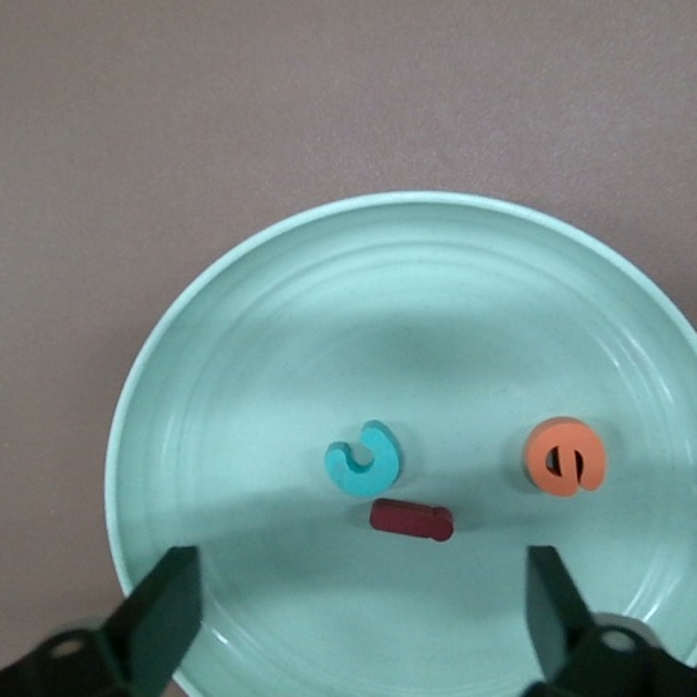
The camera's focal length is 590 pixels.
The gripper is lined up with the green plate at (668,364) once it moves 9.1 cm to the right and 5.3 cm up.
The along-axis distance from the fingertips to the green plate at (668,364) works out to 1.8 cm.
